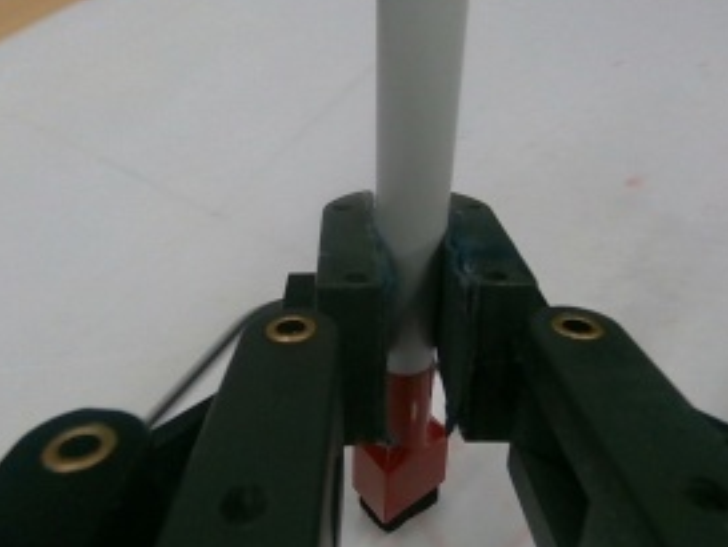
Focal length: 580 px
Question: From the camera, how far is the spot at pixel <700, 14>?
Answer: About 10.6 inches

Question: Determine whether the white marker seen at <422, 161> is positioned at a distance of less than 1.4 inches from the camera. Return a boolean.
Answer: False

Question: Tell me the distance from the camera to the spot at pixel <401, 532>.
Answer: About 4.9 inches

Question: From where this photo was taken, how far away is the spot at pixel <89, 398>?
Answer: About 5.9 inches

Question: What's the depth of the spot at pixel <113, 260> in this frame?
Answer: About 7.0 inches

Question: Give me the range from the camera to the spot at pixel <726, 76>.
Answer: About 9.3 inches

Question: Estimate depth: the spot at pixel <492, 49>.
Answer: About 9.9 inches

